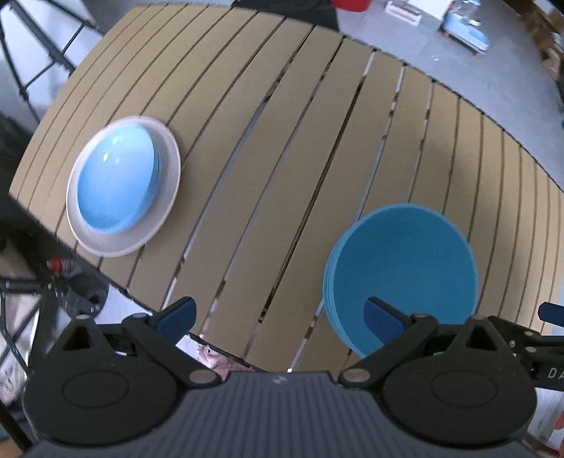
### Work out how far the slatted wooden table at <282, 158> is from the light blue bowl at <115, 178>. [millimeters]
about 246 mm

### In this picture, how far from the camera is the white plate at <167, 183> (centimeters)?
about 31.7 cm

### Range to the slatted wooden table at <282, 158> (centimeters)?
about 34.8 cm

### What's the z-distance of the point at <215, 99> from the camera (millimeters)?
about 356 mm

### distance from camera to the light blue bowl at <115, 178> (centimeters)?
about 32.4 cm

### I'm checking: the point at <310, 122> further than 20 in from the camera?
no

